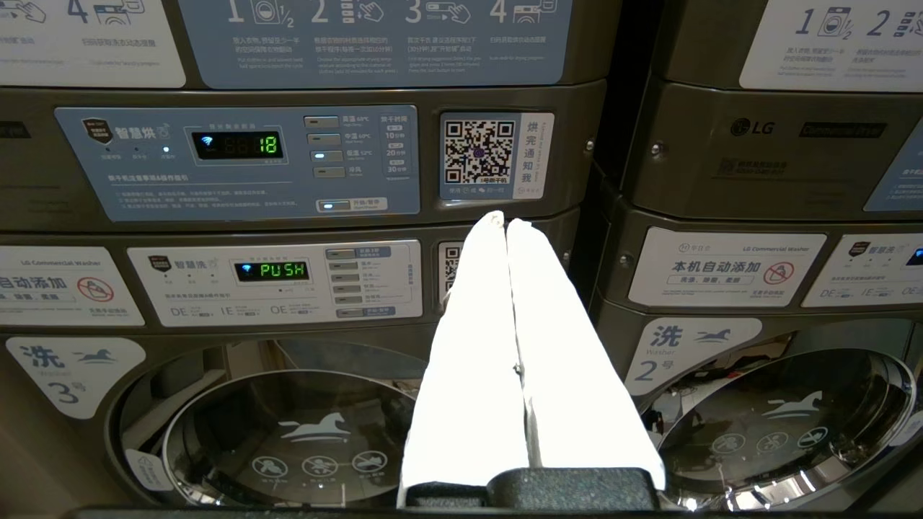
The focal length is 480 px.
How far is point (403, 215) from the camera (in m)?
0.443
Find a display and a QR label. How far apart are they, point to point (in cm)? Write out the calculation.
Display: pixel (219, 145), depth: about 38.2 cm
QR label: pixel (479, 139), depth: about 41.2 cm
Gap in the image plane: about 21.2 cm
Depth gap = 41.2 - 38.2 = 3.0 cm
Total distance = sqrt(gap in the image plane^2 + depth gap^2) = sqrt(21.2^2 + 3.0^2) = 21.4 cm
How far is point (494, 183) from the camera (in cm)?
44.0
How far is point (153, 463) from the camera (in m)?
0.664
